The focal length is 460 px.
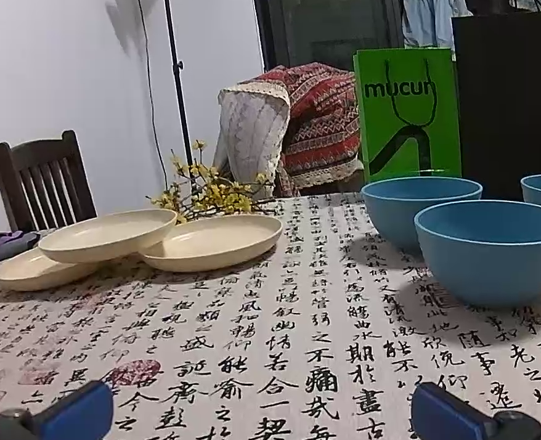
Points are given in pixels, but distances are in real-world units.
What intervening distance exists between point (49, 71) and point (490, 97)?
4.508 ft

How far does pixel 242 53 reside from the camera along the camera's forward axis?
2164mm

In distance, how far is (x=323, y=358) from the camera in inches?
13.34

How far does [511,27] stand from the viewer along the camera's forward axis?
0.67 meters

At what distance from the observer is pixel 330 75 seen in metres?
1.45

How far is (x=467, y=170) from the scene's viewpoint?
0.79 m

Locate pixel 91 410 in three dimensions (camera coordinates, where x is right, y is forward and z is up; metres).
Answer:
(-0.049, 0.109, -0.050)

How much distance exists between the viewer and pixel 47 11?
1.40m

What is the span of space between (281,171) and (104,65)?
1104mm

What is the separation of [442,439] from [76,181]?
1.56m

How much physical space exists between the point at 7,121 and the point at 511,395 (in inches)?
54.07

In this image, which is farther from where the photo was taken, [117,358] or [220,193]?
[220,193]

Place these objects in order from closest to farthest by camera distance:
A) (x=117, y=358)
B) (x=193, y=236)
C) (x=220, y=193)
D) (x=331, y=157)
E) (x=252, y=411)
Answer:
(x=252, y=411)
(x=117, y=358)
(x=193, y=236)
(x=220, y=193)
(x=331, y=157)

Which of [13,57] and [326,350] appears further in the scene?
[13,57]

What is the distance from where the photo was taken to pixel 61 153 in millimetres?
1419

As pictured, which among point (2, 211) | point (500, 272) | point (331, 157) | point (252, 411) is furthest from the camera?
point (331, 157)

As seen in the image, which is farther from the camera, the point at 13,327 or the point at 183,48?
the point at 183,48

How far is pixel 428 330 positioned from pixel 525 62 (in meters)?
0.57

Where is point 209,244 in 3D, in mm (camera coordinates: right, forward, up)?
(-92, 683, -36)

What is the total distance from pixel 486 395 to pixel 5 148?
1.25m

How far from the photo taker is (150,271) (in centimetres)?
60.7

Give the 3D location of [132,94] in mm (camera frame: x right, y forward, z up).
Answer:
(-664, 2119, 625)

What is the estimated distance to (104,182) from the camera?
70.29 inches
